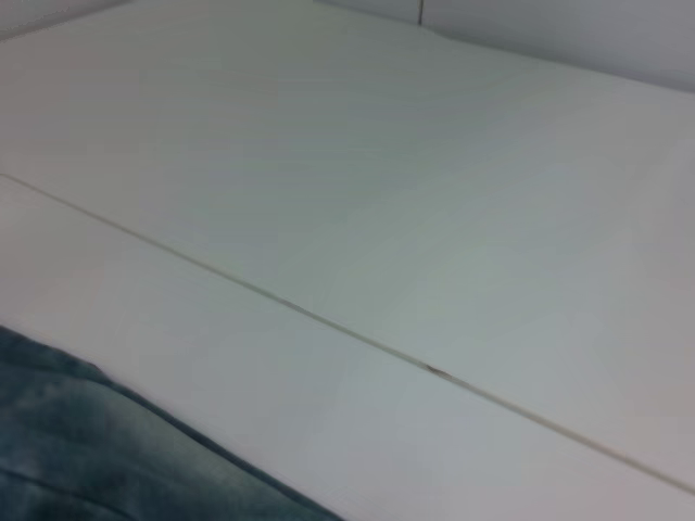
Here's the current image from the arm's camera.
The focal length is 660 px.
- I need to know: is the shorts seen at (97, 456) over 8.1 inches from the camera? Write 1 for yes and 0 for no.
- 1
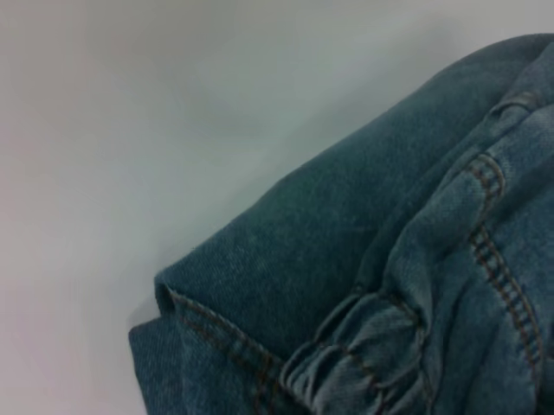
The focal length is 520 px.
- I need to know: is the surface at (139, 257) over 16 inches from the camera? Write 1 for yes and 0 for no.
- 0
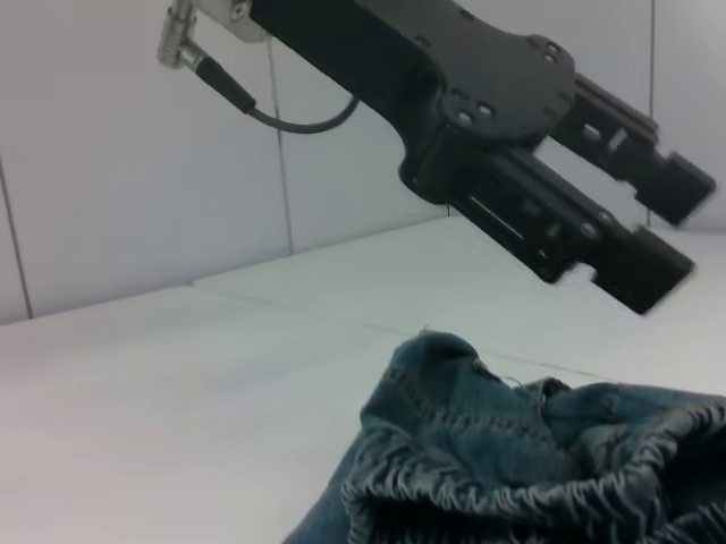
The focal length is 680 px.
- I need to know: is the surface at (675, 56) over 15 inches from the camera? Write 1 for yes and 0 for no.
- 1
